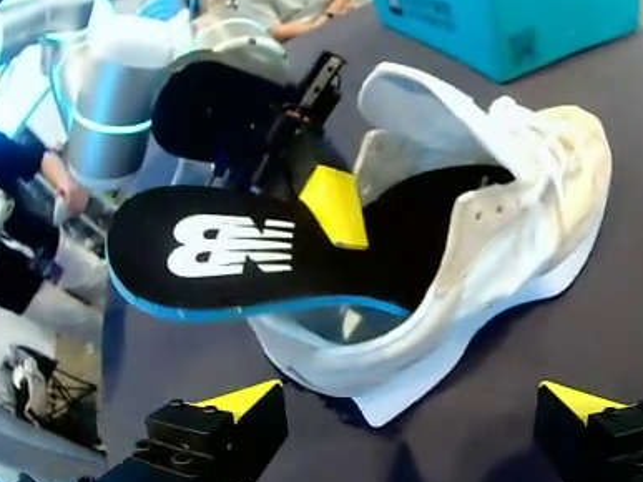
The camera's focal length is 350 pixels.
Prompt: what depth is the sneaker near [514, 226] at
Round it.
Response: Around 0.15 m.

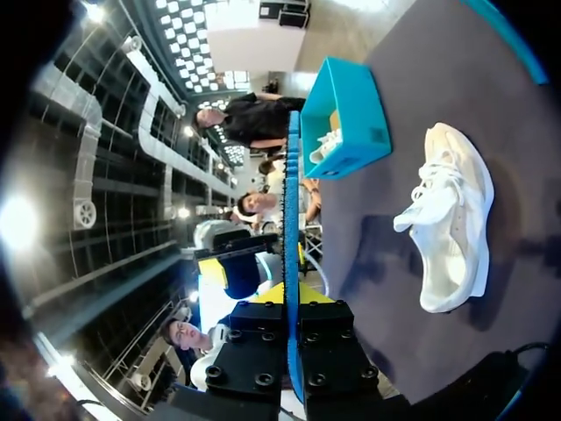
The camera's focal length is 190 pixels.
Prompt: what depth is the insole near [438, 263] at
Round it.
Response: Around 0.20 m.

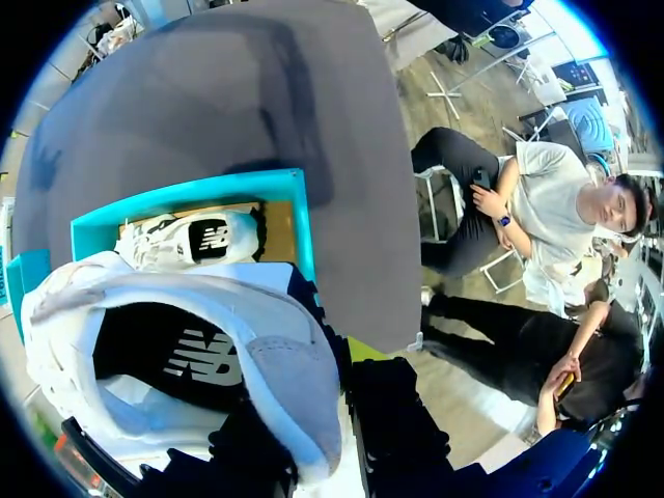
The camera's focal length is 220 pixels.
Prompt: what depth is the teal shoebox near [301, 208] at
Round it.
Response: Around 0.22 m.

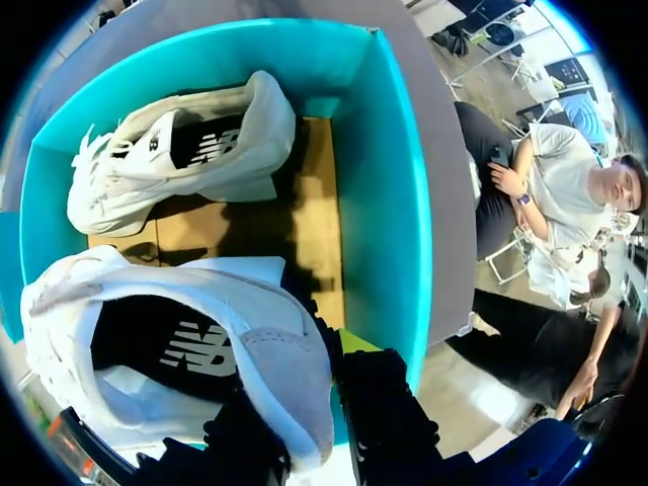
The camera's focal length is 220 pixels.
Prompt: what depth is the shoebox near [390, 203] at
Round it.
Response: Around 0.13 m.

